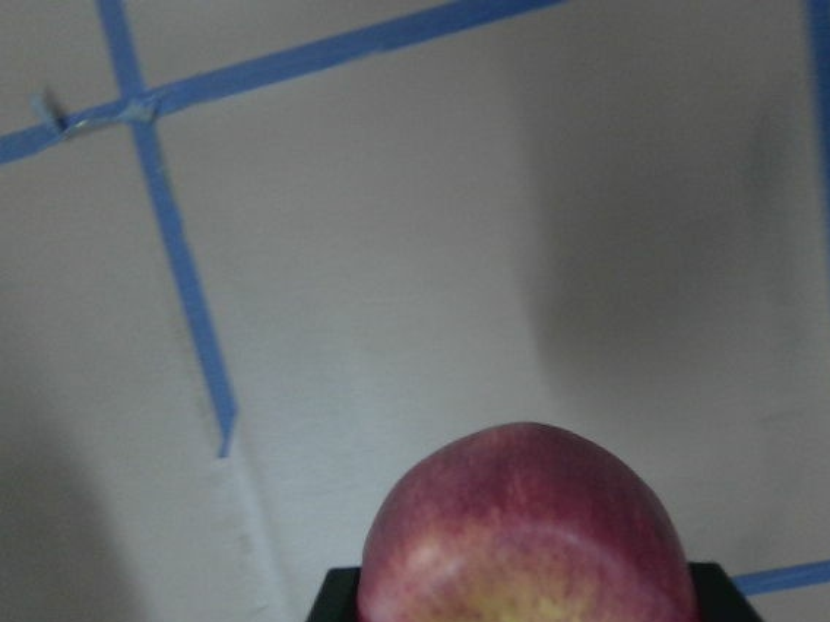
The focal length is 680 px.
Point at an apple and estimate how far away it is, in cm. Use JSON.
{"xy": [523, 568], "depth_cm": 12.4}
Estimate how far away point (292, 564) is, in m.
0.31
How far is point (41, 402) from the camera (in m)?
0.30
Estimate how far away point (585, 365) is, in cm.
27.7
